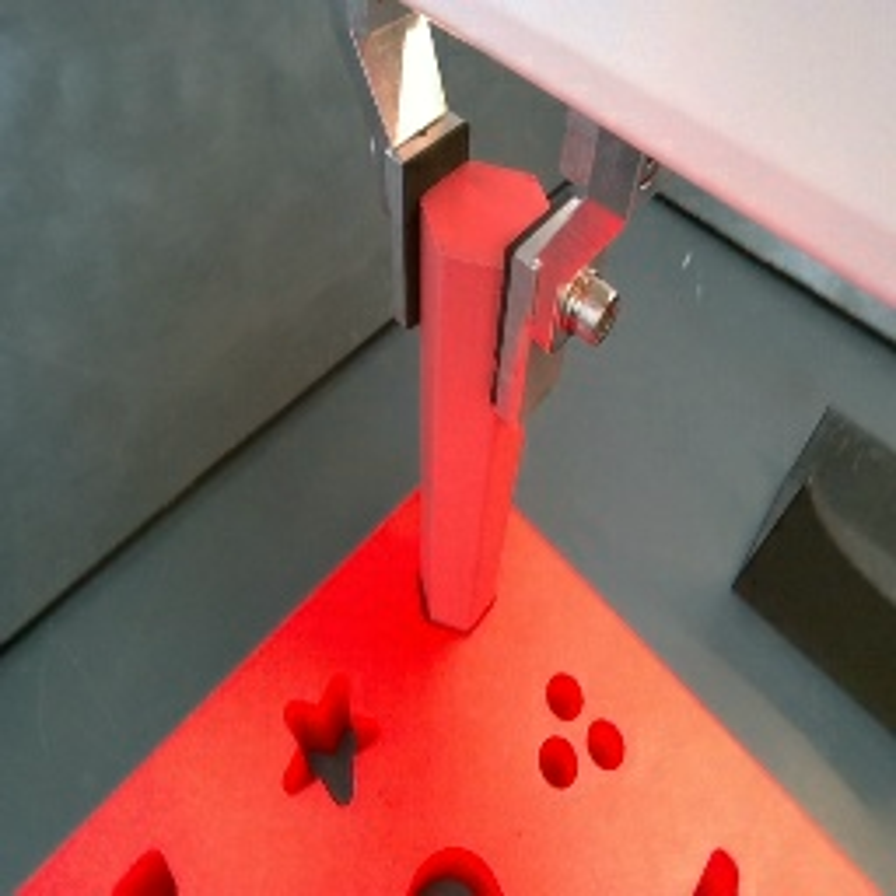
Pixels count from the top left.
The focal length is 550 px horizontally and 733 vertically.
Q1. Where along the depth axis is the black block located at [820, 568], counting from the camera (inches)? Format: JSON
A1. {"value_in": 10.1}

